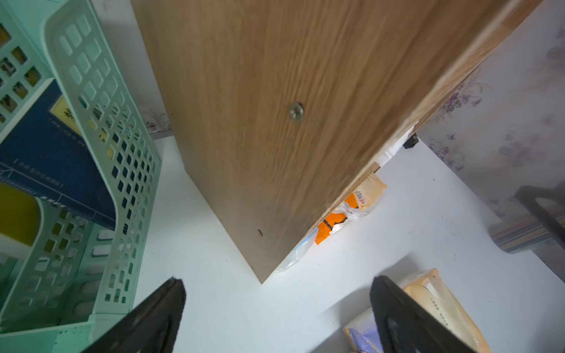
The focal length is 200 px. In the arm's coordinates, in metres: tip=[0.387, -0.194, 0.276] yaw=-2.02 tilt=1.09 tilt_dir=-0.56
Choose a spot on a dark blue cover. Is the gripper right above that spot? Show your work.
Dark blue cover: at (45, 158)
Spot straight below the gripper: (245, 311)
Error right in the image ≈ -0.246 m
Error up in the image ≈ 0.131 m
Image right, in the arm's axes = (cos(yaw), sin(yaw)) = (cos(-2.02), sin(-2.02)) = (-0.434, -0.901)
Image up, in the arm's axes = (-sin(yaw), cos(yaw)) = (0.901, -0.434)
Move = error right × image right + error up × image up = -0.246 × (-0.434, -0.901) + 0.131 × (0.901, -0.434) = (0.225, 0.165) m
New position = tip + move = (0.387, -0.194) + (0.225, 0.165) = (0.612, -0.029) m
Distance to move = √(0.225² + 0.165²) = 0.279 m
Lined up (within 0.02 m)? 0.279 ≥ 0.02, so no
